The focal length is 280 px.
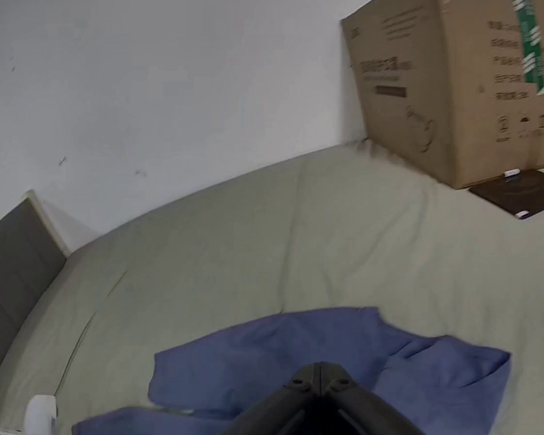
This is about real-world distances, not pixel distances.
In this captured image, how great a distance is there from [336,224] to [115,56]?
1014 millimetres

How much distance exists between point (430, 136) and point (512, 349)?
1.721ft

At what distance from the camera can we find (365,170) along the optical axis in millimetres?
742

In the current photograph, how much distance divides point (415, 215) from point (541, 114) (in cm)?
46.0

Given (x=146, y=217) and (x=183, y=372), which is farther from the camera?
(x=146, y=217)

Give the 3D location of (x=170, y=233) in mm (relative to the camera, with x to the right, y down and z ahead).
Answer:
(-305, 40, 803)

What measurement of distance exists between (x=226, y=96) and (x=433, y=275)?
2.992ft

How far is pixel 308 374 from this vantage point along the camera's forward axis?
0.296 ft

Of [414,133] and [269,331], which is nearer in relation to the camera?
[269,331]

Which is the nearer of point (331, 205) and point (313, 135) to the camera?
point (331, 205)

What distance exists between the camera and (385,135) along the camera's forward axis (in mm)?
856

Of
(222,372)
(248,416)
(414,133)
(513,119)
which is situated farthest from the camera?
(414,133)

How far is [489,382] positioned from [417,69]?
2.072ft

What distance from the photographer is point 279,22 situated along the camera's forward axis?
2.809 ft

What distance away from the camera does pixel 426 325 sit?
278 mm

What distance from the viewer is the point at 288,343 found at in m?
0.328

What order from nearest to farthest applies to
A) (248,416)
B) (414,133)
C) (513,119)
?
(248,416)
(513,119)
(414,133)

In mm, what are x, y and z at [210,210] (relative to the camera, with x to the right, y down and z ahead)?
(-189, -25, 847)

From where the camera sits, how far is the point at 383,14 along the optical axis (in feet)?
1.874

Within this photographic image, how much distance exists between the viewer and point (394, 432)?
0.168ft

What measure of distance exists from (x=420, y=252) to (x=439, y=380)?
0.724 ft

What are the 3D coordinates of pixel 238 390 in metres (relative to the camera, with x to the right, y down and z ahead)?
(-0.047, 0.205, 0.288)

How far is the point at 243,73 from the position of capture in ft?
3.068
